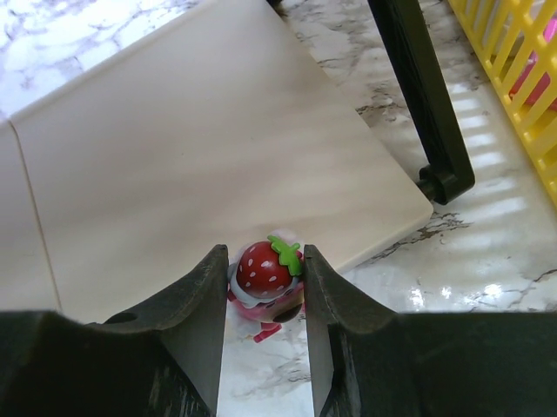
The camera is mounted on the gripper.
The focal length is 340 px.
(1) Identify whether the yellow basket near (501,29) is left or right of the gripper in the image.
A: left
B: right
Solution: B
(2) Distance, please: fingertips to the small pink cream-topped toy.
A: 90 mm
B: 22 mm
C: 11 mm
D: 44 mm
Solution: B
